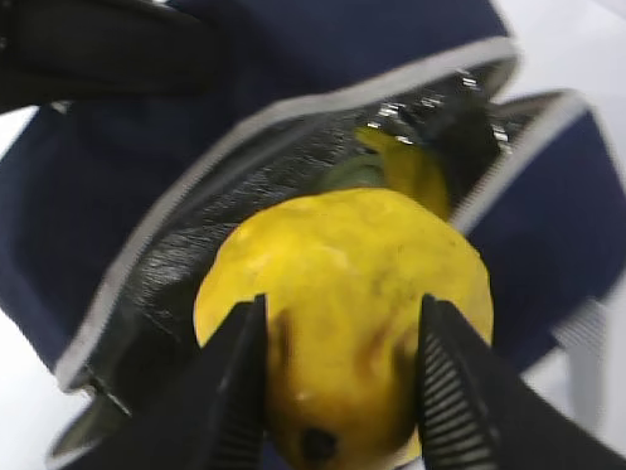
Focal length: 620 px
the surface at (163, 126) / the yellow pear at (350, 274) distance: 10.8cm
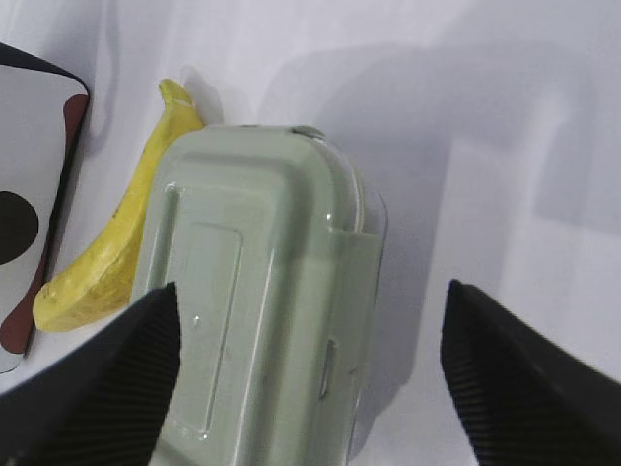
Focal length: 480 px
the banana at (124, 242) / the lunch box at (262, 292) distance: 13.0cm
